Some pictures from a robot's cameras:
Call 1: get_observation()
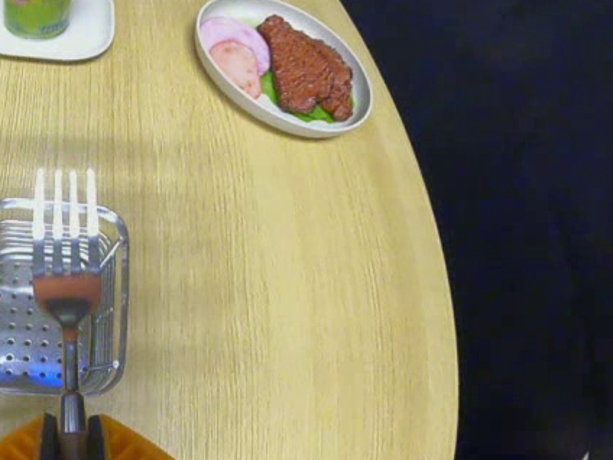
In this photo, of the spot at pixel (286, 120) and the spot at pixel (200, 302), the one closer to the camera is the spot at pixel (200, 302).
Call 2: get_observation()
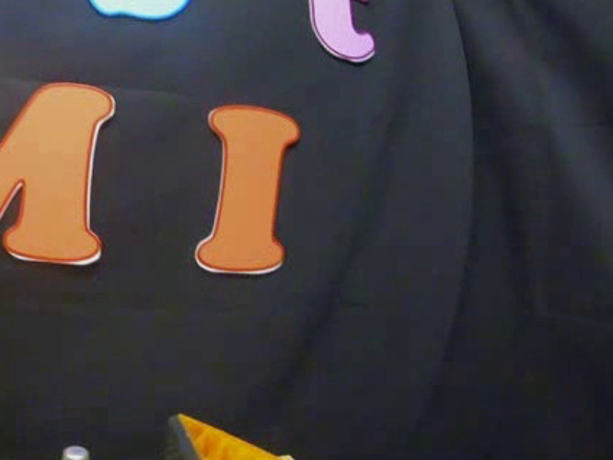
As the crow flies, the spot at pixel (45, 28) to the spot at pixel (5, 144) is 23.1 centimetres.
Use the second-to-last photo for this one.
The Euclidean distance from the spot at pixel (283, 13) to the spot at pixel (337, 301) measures 35.9 centimetres.
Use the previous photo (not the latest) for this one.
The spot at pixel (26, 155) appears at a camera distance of 30.2 centimetres.
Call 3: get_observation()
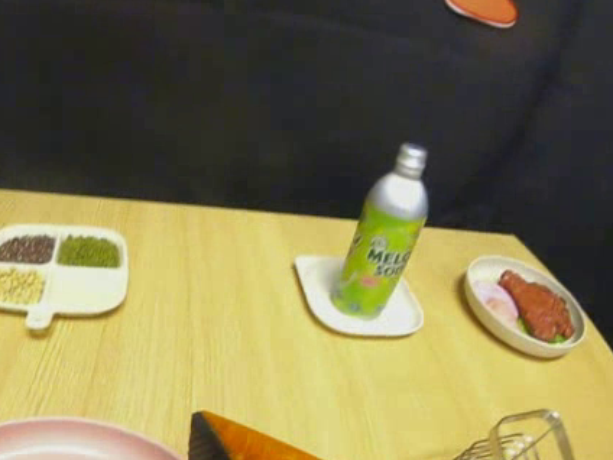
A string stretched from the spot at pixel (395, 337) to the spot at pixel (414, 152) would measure 21.4 centimetres.
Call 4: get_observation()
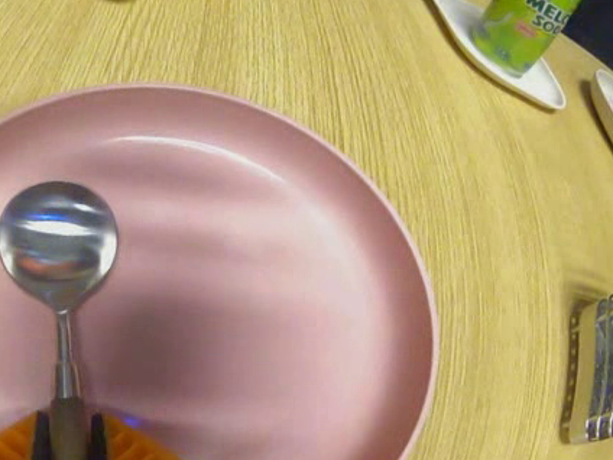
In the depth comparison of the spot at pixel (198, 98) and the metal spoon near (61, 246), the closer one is the metal spoon near (61, 246).
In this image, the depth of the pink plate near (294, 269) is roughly 20.0 centimetres.
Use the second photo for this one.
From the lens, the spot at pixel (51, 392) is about 64.5 centimetres away.
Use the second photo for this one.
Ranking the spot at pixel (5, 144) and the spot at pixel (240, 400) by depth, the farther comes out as the spot at pixel (240, 400).
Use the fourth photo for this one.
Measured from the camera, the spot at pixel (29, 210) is 15.4 centimetres away.
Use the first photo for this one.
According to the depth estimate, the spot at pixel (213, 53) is 41.6 centimetres from the camera.
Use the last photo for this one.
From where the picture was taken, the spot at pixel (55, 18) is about 23.5 centimetres away.
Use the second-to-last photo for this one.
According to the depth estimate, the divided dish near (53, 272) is 43.2 centimetres from the camera.
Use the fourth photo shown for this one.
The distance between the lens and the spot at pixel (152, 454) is 11.1 centimetres.
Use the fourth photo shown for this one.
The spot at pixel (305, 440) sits 16.9 centimetres from the camera.
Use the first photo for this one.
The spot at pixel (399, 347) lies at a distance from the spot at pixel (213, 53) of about 34.8 centimetres.
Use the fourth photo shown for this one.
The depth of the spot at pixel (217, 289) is 18.4 centimetres.
